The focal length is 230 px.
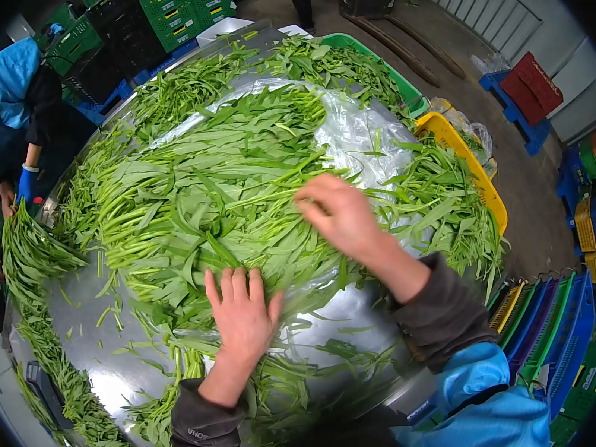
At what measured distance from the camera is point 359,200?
0.901 ft

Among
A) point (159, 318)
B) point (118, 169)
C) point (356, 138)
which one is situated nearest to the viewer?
point (159, 318)

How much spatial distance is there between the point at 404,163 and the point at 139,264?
55.2cm

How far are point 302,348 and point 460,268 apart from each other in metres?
0.410

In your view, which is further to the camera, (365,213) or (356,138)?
(356,138)

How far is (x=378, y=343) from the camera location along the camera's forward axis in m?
0.428

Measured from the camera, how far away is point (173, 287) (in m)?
0.308

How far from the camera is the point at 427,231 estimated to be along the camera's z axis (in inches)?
18.48

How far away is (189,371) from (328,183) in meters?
0.472

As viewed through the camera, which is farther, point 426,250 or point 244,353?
point 426,250

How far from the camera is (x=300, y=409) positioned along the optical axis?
1.232 ft

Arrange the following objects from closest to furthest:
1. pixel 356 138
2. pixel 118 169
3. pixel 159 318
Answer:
pixel 159 318 < pixel 118 169 < pixel 356 138

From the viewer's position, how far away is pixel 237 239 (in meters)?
0.388

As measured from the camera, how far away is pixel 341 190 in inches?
10.98

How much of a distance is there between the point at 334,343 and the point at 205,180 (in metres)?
0.404

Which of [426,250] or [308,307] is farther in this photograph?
[426,250]

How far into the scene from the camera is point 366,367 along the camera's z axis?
40.5 centimetres

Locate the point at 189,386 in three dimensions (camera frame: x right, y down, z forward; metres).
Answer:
(-0.163, 0.246, 0.252)

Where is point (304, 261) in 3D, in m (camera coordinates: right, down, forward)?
(0.010, 0.062, 0.371)

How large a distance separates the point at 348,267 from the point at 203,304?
271 millimetres

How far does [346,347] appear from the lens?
409 mm

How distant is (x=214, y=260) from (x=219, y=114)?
308 millimetres

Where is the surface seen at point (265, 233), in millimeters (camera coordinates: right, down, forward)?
(-56, 17, 390)
